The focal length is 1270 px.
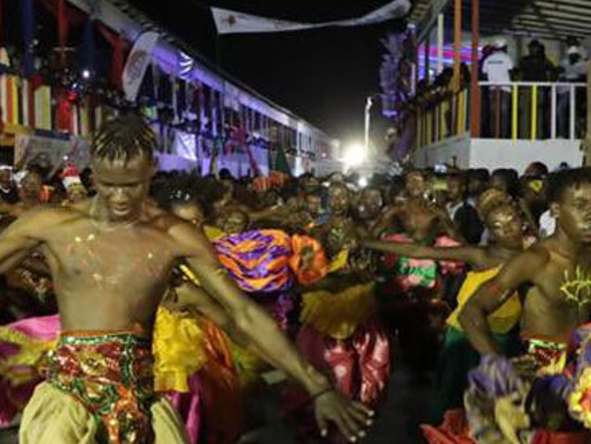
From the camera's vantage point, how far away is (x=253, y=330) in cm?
407

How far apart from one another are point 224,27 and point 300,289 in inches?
1263

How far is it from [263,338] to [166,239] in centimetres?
47

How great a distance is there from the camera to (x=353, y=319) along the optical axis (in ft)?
28.7

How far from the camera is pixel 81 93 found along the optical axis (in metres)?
28.3

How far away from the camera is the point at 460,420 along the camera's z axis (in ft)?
19.3

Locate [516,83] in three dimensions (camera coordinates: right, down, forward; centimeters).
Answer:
(375, -235, 2221)

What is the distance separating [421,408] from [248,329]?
20.3 feet

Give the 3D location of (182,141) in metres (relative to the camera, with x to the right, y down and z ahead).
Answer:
(-3.87, -2.76, 43.49)

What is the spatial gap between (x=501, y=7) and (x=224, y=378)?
2128 cm

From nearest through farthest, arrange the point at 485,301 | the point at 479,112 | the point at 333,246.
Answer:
the point at 485,301 → the point at 333,246 → the point at 479,112

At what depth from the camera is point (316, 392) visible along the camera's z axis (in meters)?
3.83

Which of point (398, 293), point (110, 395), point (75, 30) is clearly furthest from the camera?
point (75, 30)

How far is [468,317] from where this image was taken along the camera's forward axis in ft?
19.3

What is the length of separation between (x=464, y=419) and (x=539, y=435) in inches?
14.4

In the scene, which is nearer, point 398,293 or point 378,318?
point 378,318

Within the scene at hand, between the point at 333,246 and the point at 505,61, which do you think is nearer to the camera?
the point at 333,246

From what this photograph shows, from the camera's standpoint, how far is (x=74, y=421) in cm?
390

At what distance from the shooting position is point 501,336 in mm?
8052

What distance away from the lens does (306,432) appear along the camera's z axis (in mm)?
8472

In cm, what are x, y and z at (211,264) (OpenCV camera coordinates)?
(-28, 14, 415)

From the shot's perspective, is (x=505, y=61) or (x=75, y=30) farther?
(x=75, y=30)

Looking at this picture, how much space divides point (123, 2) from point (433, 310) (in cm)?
2533
